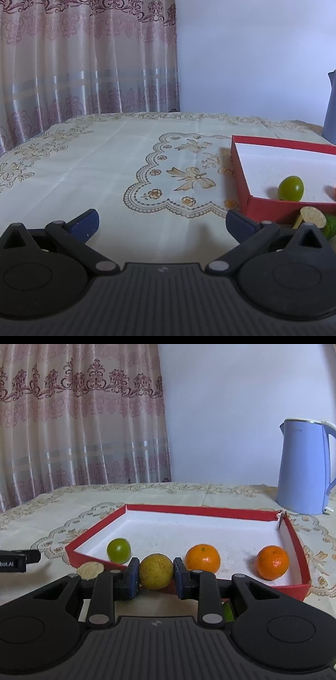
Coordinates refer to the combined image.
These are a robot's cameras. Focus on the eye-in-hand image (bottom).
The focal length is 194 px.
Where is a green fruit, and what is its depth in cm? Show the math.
Position in the image: (118, 550)
Edge pixels: (107, 555), (130, 547)
Apparent size = √((130 - 107)² + (555 - 547)²) = 24 px
True size ≈ 3.4 cm
Depth = focal length · true size / apparent size = 194 · 3.4 / 24 = 27.5 cm
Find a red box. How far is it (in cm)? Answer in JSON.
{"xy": [199, 509], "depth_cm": 35.2}
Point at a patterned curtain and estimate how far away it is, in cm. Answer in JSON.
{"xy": [54, 429], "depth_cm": 85.8}
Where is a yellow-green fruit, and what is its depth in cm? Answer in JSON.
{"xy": [156, 571], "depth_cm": 12.1}
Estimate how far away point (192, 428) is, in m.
1.161
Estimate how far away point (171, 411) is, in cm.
122.4
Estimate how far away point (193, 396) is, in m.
1.066
